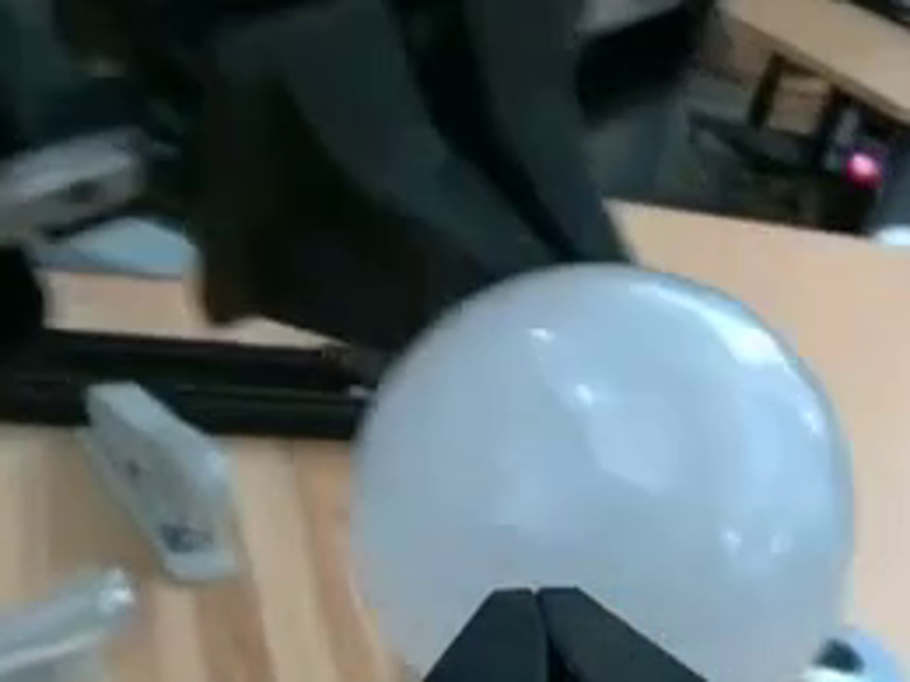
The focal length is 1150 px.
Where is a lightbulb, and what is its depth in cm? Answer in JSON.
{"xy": [596, 452], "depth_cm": 11.6}
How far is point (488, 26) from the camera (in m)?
0.175
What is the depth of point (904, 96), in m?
2.298
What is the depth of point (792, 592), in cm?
11.8
